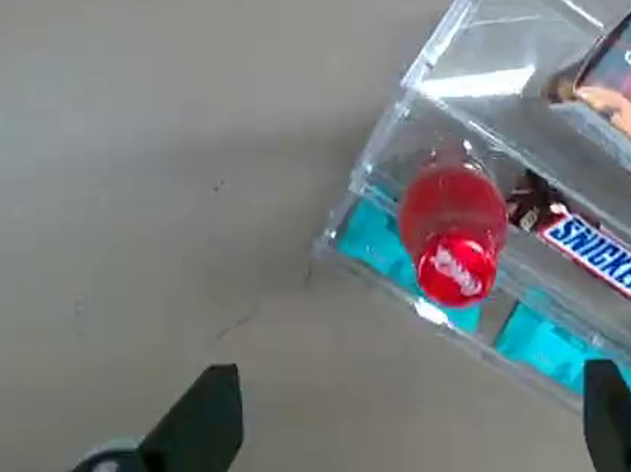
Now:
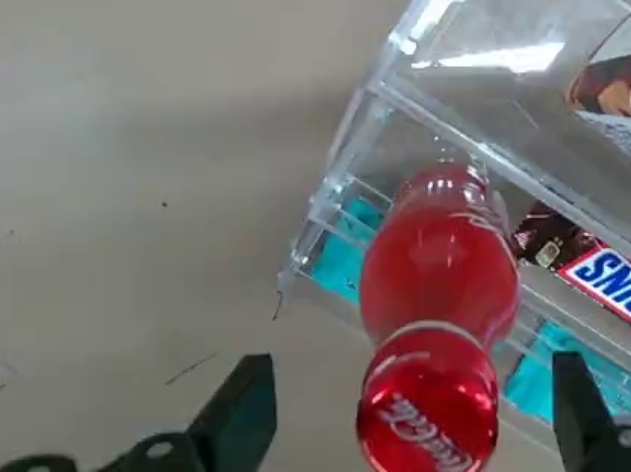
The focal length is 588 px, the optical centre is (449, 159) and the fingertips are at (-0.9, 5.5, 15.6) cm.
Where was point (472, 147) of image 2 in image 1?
[477, 129]
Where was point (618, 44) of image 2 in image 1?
[571, 58]
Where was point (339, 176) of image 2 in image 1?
[371, 158]
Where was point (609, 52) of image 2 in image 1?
[565, 63]
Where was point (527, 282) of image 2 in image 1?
[512, 253]
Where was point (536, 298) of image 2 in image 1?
[519, 267]
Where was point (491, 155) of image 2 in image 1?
[488, 135]
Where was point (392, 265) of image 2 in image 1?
[425, 199]
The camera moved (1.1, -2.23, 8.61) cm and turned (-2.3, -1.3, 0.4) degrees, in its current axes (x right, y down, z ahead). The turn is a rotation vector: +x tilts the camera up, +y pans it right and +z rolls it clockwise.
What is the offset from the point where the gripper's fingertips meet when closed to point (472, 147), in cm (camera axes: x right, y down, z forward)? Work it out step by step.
In image 1: (477, 129)
Lens distortion: small
Without the rotation = (477, 129) rotated by (2.3, 1.3, -0.4) degrees = (490, 105)
Shift in y = 105 − 147 = -42 px
Pixels from centre = 105 − 159 = -54 px
Depth = (focal length × move down − pixels from centre × move ahead) ÷ shift = (588 × (-2.23) − (-54) × 8.61) ÷ (-42) = (-1311.24 − (-464.94)) ÷ (-42) = -846.3 ÷ (-42) = 20.1 cm
Right of the camera = (x − centre x) × depth ÷ focal length = (472 − 449) × 20.1 ÷ 588 = 0.8 cm
Down from the camera = (y − centre y) × depth ÷ focal length = (147 − 159) × 20.1 ÷ 588 = -0.4 cm
From the fingertips = (right, down, depth) − fingertips = (0.8, -0.4, 20.1) − (-0.9, 5.5, 15.6) = (1.7, -5.9, 4.5) cm
Between the fingers? no
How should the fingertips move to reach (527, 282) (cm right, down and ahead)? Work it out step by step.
In image 1: (512, 253)
Lens distortion: small
Without the rotation = (512, 253) rotated by (2.3, 1.3, -0.4) degrees = (526, 229)
Shift in y = 229 − 282 = -53 px
Pixels from centre = 229 − 159 = 70 px
Depth = (focal length × move down − pixels from centre × move ahead) ÷ shift = (588 × (-2.23) − 70 × 8.61) ÷ (-53) = (-1311.24 − 602.7) ÷ (-53) = -1913.94 ÷ (-53) = 36.1 cm
Right of the camera = (x − centre x) × depth ÷ focal length = (527 − 449) × 36.1 ÷ 588 = 4.8 cm
Down from the camera = (y − centre y) × depth ÷ focal length = (282 − 159) × 36.1 ÷ 588 = 7.6 cm
From the fingertips = (right, down, depth) − fingertips = (4.8, 7.6, 36.1) − (-0.9, 5.5, 15.6) = (5.7, 2.1, 20.5) cm
Between the fingers? no
